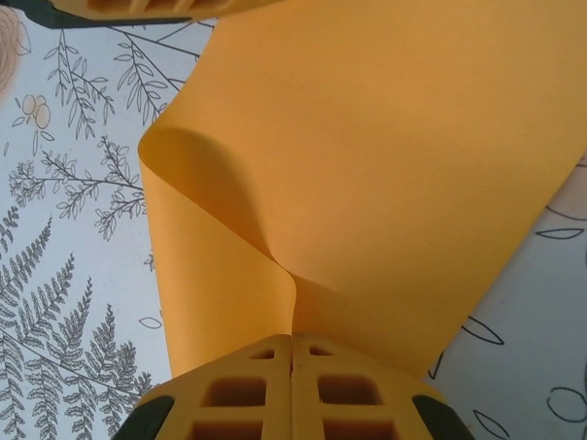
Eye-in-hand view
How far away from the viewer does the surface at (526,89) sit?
Around 7.6 cm.

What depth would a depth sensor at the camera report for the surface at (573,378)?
Around 7.5 cm.

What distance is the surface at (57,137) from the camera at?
Around 14.1 cm.

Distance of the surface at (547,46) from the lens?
Around 7.5 cm.

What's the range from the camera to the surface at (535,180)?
Around 7.6 cm.

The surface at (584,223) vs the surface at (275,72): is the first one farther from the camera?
No.

